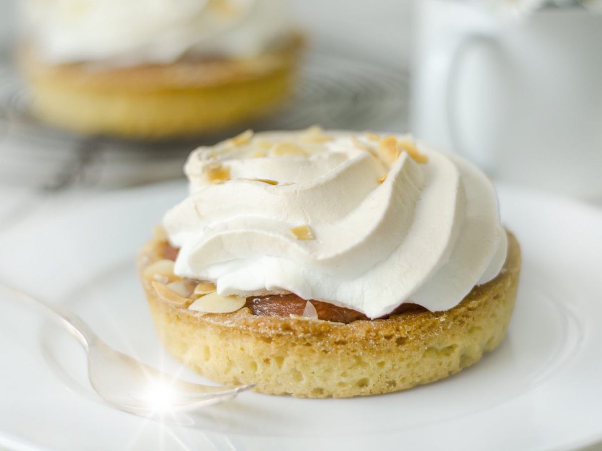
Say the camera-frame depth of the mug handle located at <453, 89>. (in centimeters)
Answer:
43.3
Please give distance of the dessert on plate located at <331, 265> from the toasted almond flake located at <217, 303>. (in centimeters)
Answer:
3.4
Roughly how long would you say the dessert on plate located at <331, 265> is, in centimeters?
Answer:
9.8
